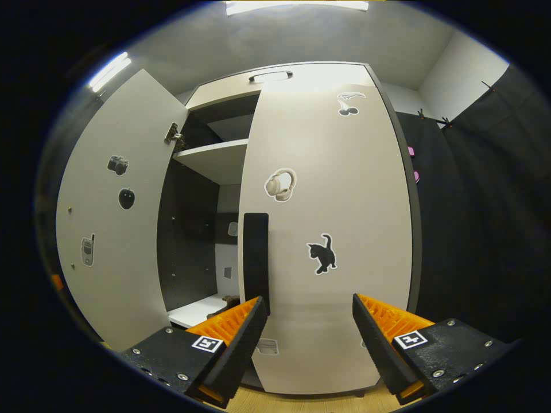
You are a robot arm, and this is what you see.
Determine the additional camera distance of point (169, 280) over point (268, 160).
3 inches.

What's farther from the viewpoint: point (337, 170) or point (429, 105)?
That's point (429, 105).

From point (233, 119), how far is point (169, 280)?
21 inches or so.

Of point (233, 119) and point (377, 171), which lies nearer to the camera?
Should be point (377, 171).

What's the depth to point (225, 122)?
Its depth is about 20 inches.

